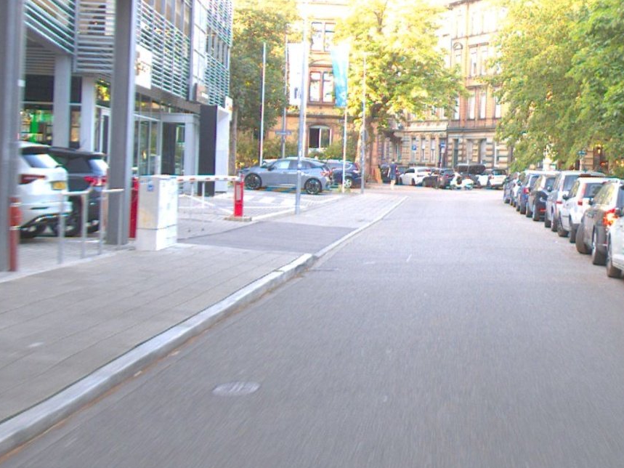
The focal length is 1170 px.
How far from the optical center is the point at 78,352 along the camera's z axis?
9023mm

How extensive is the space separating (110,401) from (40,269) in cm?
705

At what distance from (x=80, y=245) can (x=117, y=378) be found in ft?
33.7

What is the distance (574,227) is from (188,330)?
55.0 ft

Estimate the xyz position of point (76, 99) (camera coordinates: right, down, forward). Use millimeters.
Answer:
(-6059, -3337, 31469)

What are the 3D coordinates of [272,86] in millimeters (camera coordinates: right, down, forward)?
(-2125, -7539, 63327)

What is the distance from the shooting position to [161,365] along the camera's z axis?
30.1 ft

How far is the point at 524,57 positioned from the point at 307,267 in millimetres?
32144

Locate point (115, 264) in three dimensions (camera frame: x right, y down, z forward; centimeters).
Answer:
(-247, 36, 1548)

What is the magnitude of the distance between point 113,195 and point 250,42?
44.4 meters

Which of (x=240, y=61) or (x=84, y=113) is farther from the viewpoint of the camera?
(x=240, y=61)

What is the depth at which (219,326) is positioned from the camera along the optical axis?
37.2ft

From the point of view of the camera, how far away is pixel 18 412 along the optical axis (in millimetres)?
7036

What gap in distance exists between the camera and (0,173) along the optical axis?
14.7m

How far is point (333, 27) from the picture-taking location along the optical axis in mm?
74520

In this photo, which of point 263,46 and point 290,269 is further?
point 263,46

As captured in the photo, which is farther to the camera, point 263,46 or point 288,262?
point 263,46

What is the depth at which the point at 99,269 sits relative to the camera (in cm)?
1480

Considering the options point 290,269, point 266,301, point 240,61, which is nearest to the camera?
point 266,301

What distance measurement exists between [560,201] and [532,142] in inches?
754

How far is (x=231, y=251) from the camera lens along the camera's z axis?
18.9 m

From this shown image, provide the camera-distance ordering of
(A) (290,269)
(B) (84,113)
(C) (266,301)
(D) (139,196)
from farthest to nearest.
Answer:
(B) (84,113), (D) (139,196), (A) (290,269), (C) (266,301)

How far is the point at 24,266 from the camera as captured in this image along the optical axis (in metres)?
15.1
